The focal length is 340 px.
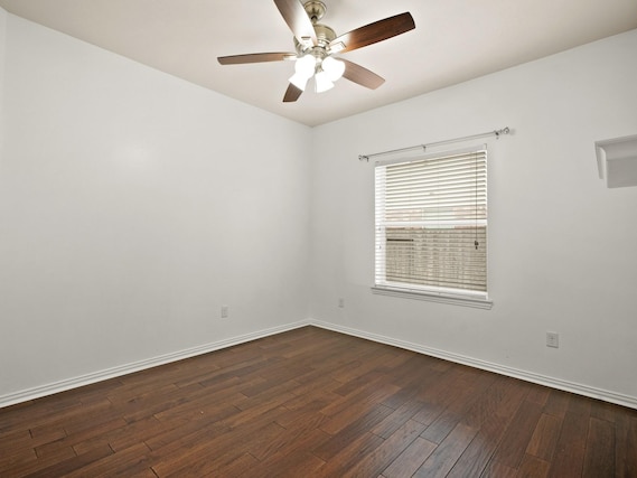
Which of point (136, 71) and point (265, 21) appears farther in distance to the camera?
point (136, 71)

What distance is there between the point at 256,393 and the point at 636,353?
2.73 m

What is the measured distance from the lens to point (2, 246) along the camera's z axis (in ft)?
7.22

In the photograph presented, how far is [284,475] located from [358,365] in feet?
5.13

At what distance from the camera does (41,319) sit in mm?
2378

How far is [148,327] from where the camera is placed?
2.97m

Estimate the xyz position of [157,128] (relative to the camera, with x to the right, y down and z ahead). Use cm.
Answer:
(-148, -101, 301)

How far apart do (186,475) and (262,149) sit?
324 cm

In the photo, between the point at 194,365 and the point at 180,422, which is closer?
the point at 180,422

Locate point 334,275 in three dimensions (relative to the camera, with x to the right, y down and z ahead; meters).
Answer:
(0.19, 0.47, 4.32)

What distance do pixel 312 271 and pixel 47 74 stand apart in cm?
333

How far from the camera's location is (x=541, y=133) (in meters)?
2.85

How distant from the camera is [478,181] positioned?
3224 mm

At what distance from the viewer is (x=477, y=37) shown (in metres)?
2.53

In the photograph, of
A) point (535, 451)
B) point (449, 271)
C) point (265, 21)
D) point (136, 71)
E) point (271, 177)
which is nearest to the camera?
point (535, 451)

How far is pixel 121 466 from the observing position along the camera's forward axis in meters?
1.67

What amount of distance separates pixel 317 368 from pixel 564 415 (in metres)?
1.80

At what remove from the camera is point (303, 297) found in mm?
4495

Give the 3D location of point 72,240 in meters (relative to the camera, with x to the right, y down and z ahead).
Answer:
(-1.90, 0.01, 2.51)

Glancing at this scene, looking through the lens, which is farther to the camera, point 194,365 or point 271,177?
point 271,177

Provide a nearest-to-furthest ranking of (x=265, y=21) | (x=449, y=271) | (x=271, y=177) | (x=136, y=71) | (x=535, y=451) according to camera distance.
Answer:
(x=535, y=451), (x=265, y=21), (x=136, y=71), (x=449, y=271), (x=271, y=177)

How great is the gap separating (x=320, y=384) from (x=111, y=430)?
146 centimetres

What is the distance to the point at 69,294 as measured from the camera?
98.9 inches
